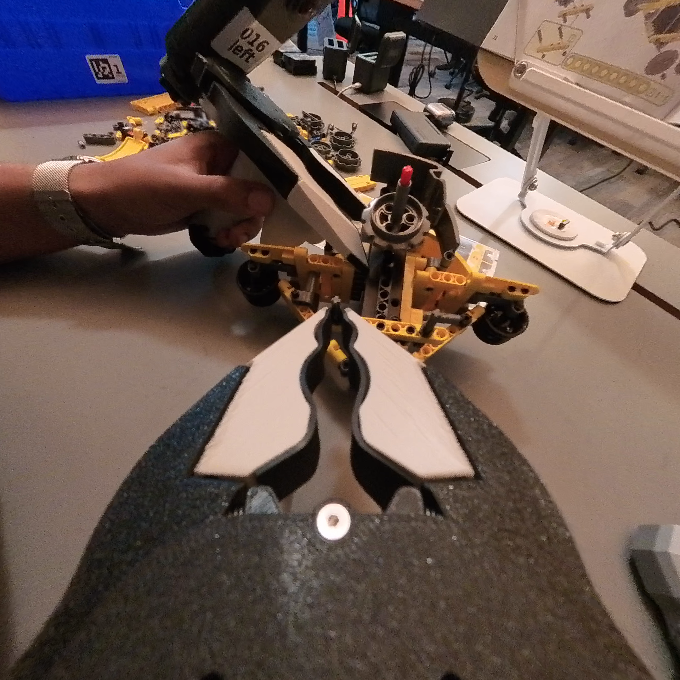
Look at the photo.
What depth would a depth sensor at the camera report for the model at (434,276)? -> 19.0 cm.
Checking: how far is the spot at pixel (272,513) from my camera right now? -> 5.5 cm.
Depth of the hub at (394,221) from the viewer? -> 16.7 cm.
